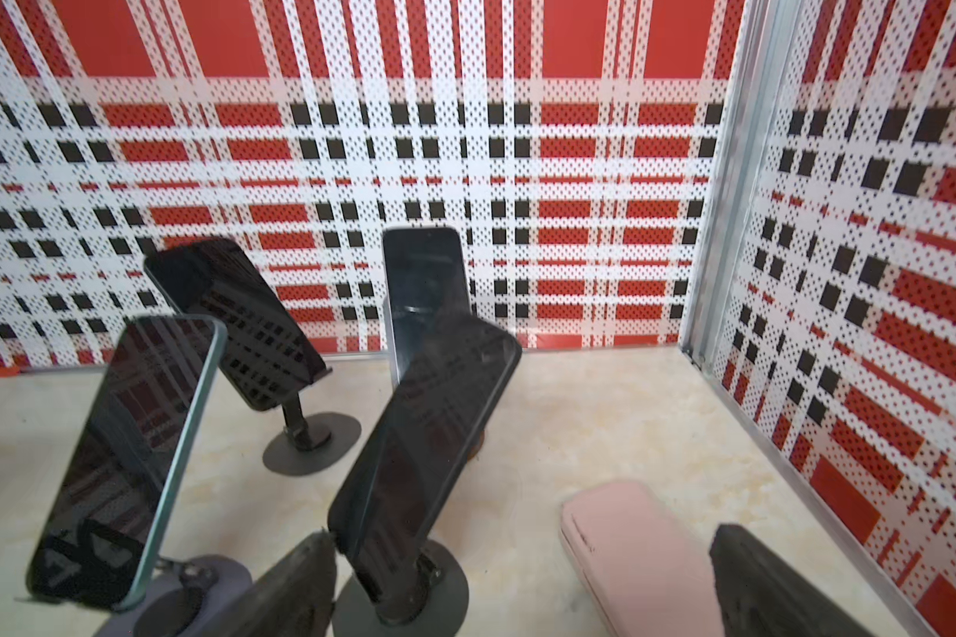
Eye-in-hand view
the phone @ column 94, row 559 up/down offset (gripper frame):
down: 0.094 meters
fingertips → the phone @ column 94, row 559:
0.246 meters
